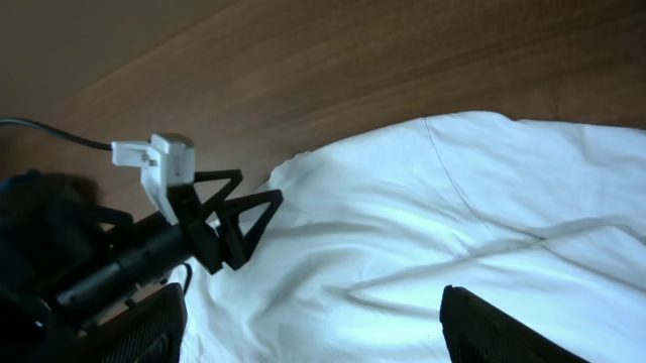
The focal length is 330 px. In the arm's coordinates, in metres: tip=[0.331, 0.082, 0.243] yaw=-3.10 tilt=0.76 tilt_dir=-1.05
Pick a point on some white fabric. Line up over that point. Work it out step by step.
White fabric: pixel (486, 203)
Spot straight below the gripper: (423, 270)
Error right in the picture ≈ 0.062 m
Error up in the picture ≈ 0.062 m
Picture right, in the arm's axes = (cos(yaw), sin(yaw)) = (cos(-3.10), sin(-3.10)) = (-0.999, -0.042)
Picture up, in the arm's axes = (-sin(yaw), cos(yaw)) = (0.042, -0.999)
Move = error right × picture right + error up × picture up = 0.062 × (-0.999, -0.042) + 0.062 × (0.042, -0.999) = (-0.059, -0.065) m
Target = tip + move = (0.331, 0.082) + (-0.059, -0.065) = (0.272, 0.017) m
Length of the move = √((-0.059)² + (-0.065)²) = 0.088 m
Lined up before moving (within 0.02 m)? 0.088 ≥ 0.02, so no
